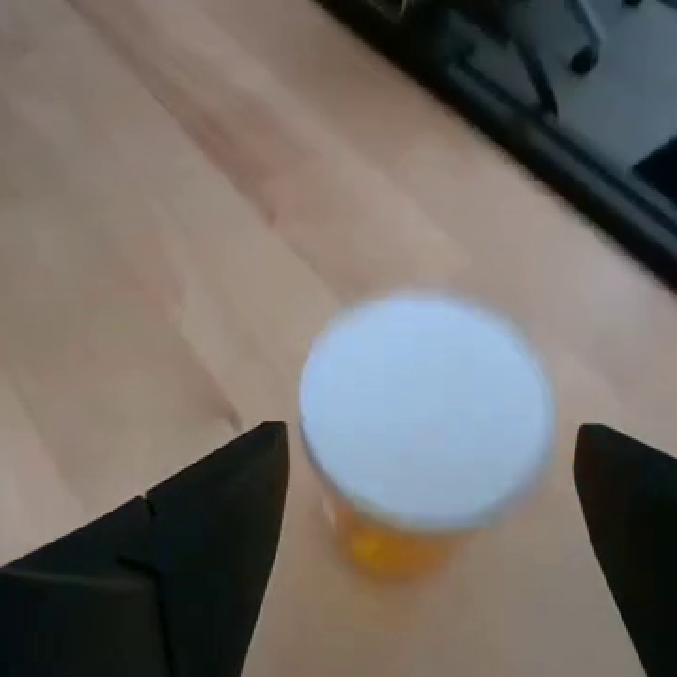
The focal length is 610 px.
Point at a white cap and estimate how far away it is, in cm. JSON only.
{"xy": [425, 397], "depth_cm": 10.5}
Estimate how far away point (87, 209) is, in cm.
20.9
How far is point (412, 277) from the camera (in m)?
0.202
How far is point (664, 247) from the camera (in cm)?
20.8
